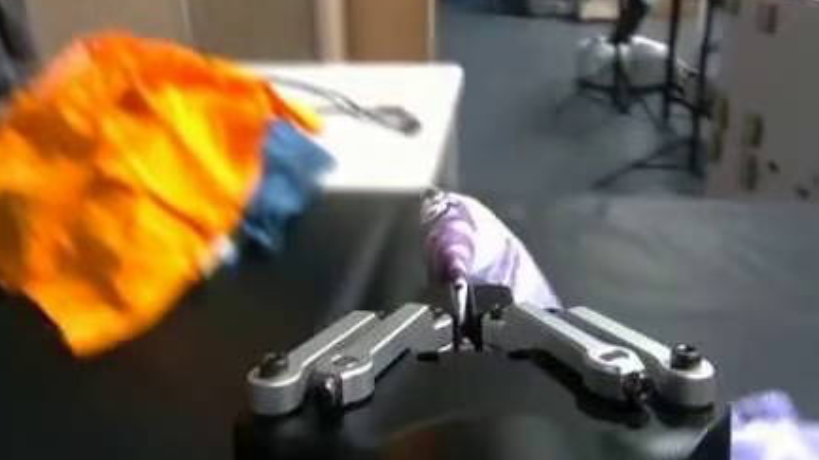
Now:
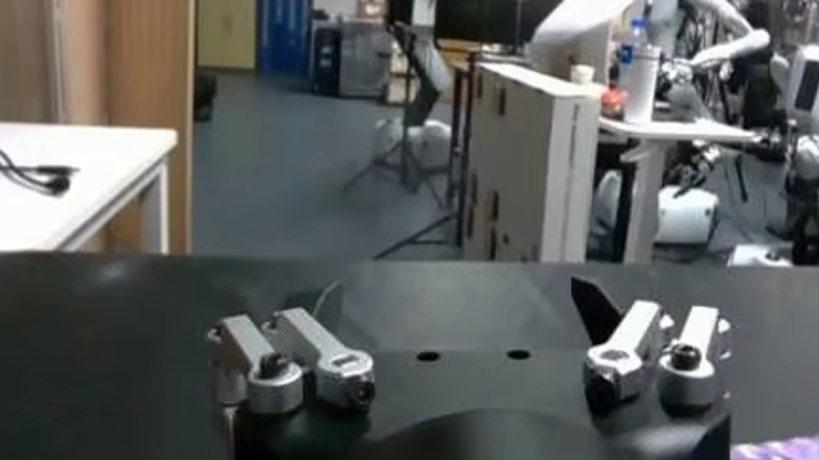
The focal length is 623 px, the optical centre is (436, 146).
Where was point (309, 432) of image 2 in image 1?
on the gripper
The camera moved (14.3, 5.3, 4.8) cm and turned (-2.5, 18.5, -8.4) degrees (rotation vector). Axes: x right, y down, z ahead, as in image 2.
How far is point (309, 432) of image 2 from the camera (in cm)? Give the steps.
In image 1: it moves with the camera, so can't triangulate
Estimated depth: about 14.2 cm
